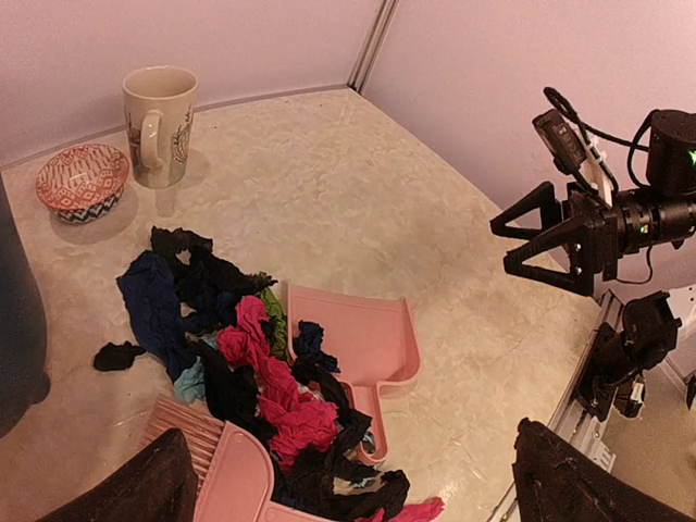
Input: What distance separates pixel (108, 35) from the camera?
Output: It's roughly 39.9 cm from the lens.
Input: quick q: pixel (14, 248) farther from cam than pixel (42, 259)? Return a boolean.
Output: False
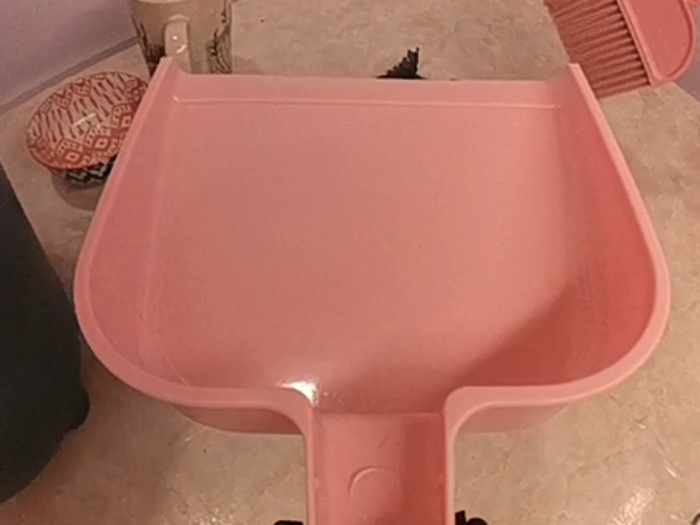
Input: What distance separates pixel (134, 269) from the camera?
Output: It's roughly 14.3 cm from the lens.
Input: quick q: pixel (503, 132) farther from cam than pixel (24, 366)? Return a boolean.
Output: False
